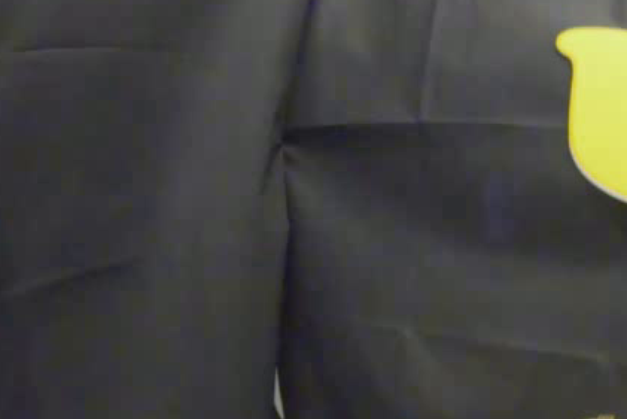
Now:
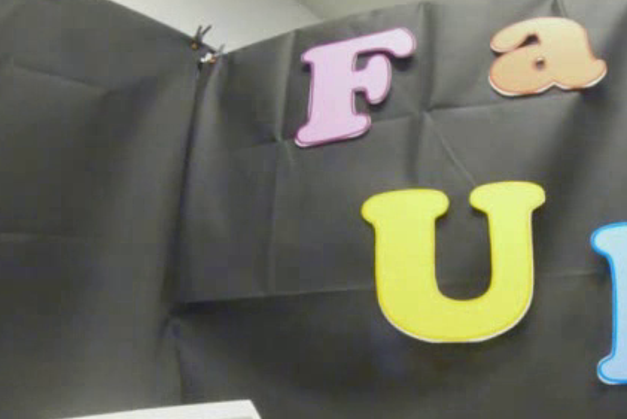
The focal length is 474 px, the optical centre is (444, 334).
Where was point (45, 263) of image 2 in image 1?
[126, 81]
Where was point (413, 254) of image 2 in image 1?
[619, 98]
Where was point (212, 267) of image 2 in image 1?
[345, 89]
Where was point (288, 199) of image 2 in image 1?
[452, 21]
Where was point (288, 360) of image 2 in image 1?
[433, 202]
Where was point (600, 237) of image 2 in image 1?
out of view
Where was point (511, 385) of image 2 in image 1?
out of view
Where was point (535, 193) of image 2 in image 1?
out of view
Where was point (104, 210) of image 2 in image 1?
[210, 24]
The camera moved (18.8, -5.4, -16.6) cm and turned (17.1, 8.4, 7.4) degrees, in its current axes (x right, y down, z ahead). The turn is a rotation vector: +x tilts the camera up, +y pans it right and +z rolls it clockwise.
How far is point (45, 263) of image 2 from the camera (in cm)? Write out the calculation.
Same point in image 1: (126, 81)
Lens distortion: too large to triangulate
Depth ≈ 70.9 cm
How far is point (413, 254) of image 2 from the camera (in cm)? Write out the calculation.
Same point in image 1: (619, 98)
Lens distortion: too large to triangulate
Depth ≈ 90.2 cm
